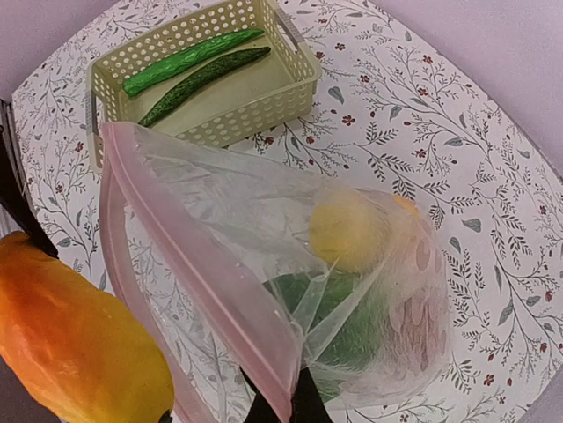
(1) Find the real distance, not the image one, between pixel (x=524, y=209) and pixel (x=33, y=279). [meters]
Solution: It comes to 0.510 meters.
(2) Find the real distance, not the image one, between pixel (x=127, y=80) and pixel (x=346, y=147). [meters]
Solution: It comes to 0.347 meters.
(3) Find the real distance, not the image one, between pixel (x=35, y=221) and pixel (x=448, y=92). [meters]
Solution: It comes to 0.500 meters.
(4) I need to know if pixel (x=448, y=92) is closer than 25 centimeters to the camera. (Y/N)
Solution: N
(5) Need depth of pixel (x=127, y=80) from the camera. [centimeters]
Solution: That's 39.8 centimeters.
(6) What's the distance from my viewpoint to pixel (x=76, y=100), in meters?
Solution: It's roughly 0.442 meters from the lens.
